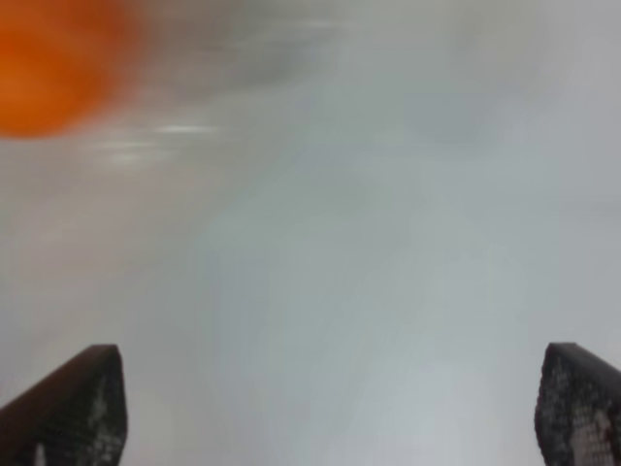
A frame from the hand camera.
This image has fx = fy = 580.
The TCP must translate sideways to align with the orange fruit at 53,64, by 9 cm left.
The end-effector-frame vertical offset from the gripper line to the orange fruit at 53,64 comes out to 5 cm up.
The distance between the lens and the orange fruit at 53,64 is 19 cm.
